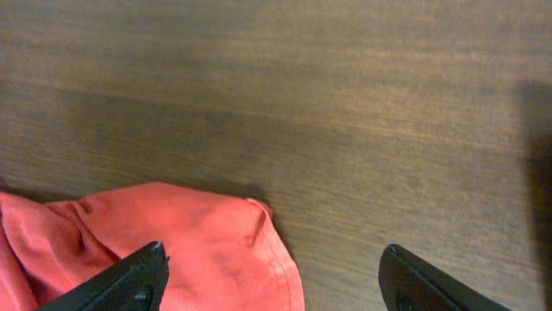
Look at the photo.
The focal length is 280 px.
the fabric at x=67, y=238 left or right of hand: left
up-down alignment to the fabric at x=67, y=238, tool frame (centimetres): down by 6.9
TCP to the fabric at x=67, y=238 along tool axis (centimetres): 8.7
